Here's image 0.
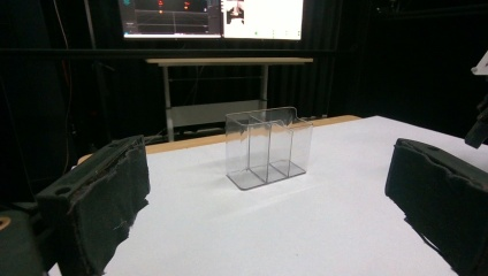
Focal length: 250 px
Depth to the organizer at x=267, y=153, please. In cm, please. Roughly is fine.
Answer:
37 cm.
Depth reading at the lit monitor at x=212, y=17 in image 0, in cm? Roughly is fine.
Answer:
165 cm.
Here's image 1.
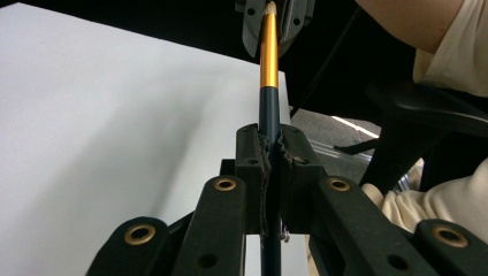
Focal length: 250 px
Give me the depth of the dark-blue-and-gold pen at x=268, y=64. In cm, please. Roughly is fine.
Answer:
11 cm.
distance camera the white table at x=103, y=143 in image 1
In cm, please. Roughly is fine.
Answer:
26 cm.
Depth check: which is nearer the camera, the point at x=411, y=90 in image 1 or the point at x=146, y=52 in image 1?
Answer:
The point at x=411, y=90 in image 1.
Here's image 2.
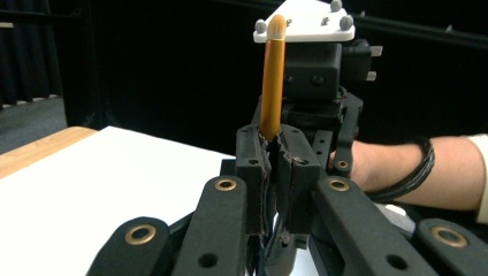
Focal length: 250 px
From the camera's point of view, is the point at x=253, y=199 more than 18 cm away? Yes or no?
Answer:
No.
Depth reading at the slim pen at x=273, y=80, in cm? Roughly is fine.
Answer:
9 cm.
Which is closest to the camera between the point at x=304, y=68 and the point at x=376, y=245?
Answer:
The point at x=376, y=245.
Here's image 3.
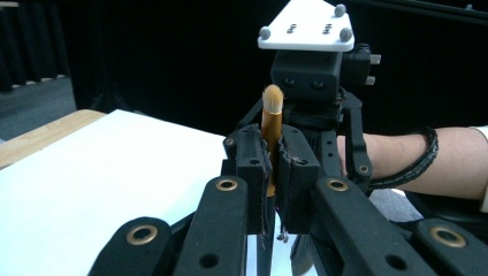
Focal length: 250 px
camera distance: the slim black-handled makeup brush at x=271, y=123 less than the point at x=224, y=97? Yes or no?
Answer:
Yes.
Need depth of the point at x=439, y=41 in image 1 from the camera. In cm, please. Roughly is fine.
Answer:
29 cm.
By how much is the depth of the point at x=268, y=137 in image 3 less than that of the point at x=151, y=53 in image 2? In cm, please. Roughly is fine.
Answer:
114 cm.
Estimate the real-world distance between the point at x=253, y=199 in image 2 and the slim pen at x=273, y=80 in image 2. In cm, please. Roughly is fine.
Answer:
4 cm.
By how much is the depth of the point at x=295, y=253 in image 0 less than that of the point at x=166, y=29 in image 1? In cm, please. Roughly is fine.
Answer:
84 cm.
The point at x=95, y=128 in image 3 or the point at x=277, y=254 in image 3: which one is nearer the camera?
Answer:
The point at x=277, y=254 in image 3.
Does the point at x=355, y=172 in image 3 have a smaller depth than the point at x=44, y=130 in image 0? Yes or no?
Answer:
Yes.
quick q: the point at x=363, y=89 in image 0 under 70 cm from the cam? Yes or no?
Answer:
No.
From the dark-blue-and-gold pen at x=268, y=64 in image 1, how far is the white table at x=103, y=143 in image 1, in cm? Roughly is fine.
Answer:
22 cm.
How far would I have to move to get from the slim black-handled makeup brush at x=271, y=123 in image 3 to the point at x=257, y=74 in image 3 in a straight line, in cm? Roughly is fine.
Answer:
109 cm.
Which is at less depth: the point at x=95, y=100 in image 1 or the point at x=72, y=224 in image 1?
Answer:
The point at x=72, y=224 in image 1.
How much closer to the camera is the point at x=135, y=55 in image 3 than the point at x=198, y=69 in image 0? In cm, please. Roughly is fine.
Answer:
78 cm.
